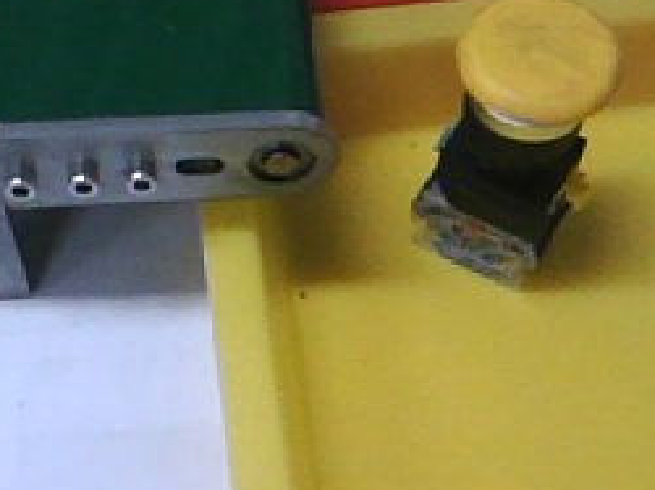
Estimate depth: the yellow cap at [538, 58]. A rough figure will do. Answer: Around 29 centimeters
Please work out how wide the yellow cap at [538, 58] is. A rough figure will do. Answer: Around 4 centimeters
